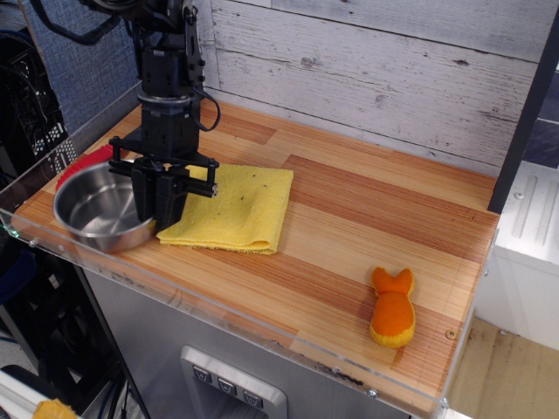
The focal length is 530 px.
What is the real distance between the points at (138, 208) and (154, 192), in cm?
1.9
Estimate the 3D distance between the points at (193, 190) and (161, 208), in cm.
3.2
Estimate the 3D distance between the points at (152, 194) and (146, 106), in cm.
8.2
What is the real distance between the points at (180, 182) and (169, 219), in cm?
3.3
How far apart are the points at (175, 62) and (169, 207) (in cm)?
11.5
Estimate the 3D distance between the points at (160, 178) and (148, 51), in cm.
9.8
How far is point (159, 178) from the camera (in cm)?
43.8
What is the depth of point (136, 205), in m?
0.446
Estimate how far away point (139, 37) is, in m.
0.398
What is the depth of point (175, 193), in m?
0.428
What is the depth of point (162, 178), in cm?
42.7
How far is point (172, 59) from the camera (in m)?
0.392
